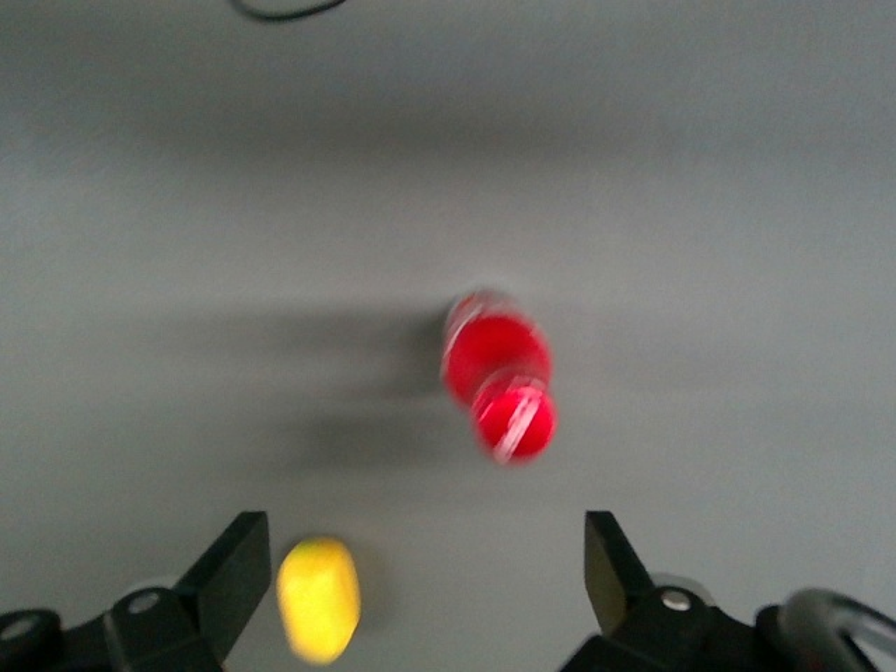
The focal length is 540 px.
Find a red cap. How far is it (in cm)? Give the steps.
Pixel: (514, 413)
Edges: (503, 381), (529, 458)
Size in the image = sqrt((529 - 503)^2 + (458 - 381)^2) = 81 px
True size ≈ 2.7 cm
Depth = focal length * true size / size in the image = 540 * 2.7 / 81 = 18.0 cm
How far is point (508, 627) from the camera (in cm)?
39.5
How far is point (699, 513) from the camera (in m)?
0.383
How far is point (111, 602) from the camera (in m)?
0.379
